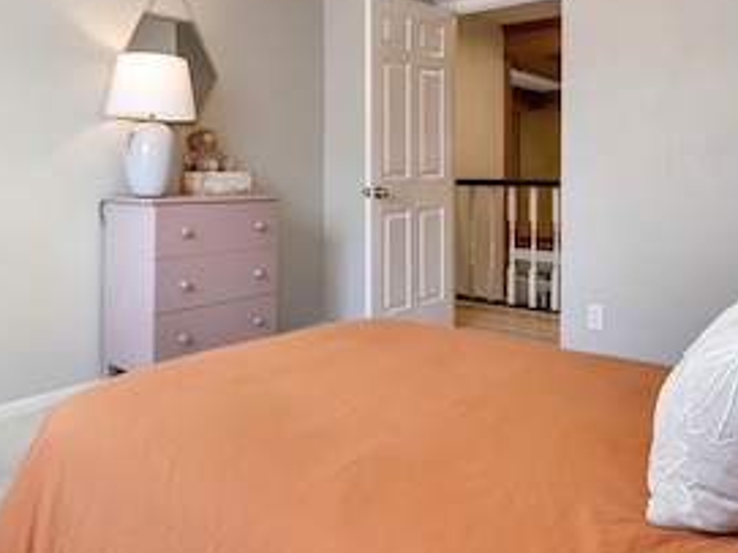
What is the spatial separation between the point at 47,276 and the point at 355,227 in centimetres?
187

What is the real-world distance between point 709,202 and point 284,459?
7.99 feet

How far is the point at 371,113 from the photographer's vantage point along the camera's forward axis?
131 inches

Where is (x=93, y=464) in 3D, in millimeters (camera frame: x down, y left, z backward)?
(333, 506, -1173)

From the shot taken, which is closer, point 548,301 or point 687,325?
point 687,325

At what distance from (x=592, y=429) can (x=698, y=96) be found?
2.10 meters

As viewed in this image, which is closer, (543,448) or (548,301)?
(543,448)

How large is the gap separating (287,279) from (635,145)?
1965 millimetres

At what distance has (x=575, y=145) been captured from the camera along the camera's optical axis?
3138 millimetres

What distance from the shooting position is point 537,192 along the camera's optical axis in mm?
5053

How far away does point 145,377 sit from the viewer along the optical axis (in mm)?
1420

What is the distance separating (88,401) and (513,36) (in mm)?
5762

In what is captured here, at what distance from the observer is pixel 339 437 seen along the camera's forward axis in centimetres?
116

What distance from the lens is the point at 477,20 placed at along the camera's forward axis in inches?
225

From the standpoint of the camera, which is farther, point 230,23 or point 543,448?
point 230,23

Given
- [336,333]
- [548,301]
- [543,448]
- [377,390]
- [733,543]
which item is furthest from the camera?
[548,301]

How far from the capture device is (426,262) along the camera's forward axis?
3.97 m

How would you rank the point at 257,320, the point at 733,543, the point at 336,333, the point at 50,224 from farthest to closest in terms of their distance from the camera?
1. the point at 257,320
2. the point at 50,224
3. the point at 336,333
4. the point at 733,543

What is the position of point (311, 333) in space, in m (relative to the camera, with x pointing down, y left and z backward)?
(0.15, 0.18, -1.87)

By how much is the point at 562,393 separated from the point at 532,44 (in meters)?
5.47

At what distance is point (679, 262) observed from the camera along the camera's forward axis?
2957mm

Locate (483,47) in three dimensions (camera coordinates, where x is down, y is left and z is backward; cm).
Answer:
(-212, -101, -586)

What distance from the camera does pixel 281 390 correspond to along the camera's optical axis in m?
1.37
